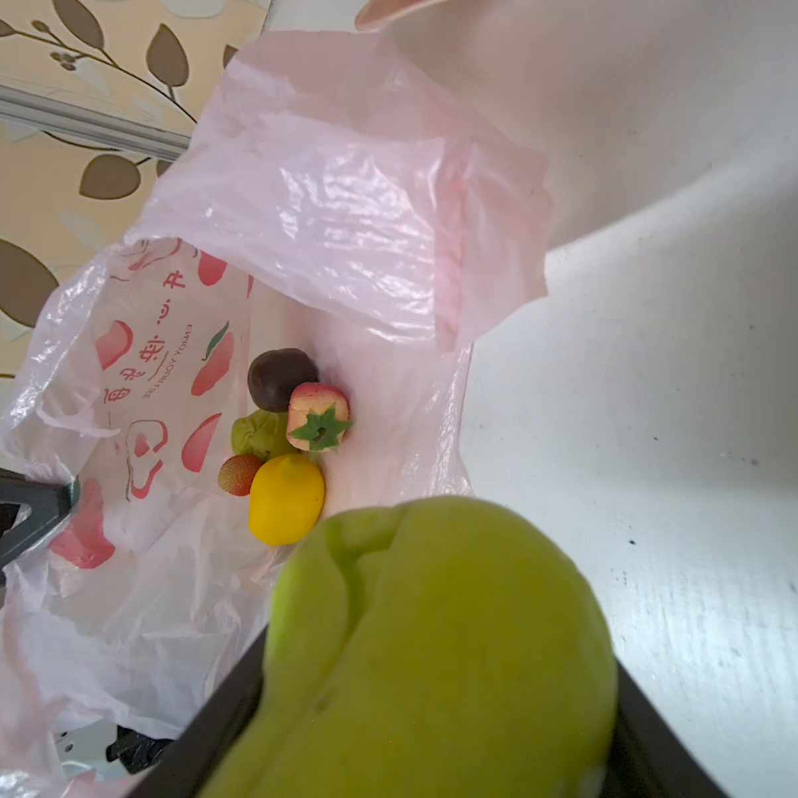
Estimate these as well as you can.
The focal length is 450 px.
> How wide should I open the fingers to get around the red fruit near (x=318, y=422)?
4.7 cm
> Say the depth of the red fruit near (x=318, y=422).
33.9 cm
